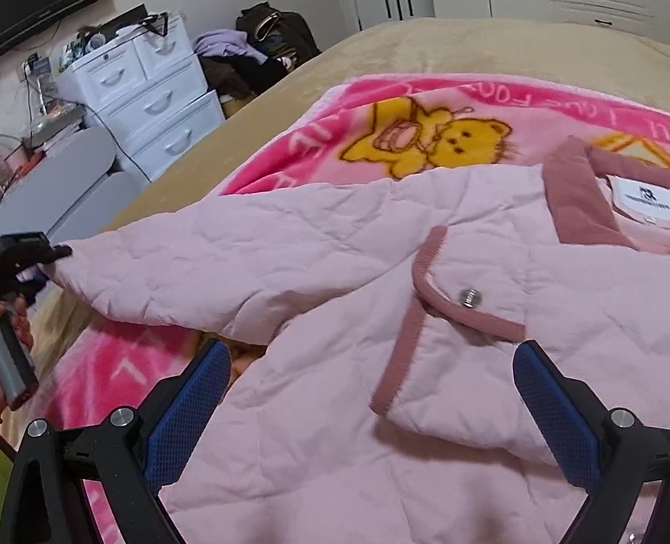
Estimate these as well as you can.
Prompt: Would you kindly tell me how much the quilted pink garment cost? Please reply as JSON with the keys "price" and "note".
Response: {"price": null, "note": "The photo doesn't show what the garment cost, so I can't tell."}

Prompt: checking depth order, the dusty-rose collar at (574, 199) or the tan plush cover at (420, 43) nearer the camera?
Response: the dusty-rose collar

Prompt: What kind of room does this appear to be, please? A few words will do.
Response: A bedroom

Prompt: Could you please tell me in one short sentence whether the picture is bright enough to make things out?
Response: Yes, the scene is evenly lit and bright enough to see things clearly.

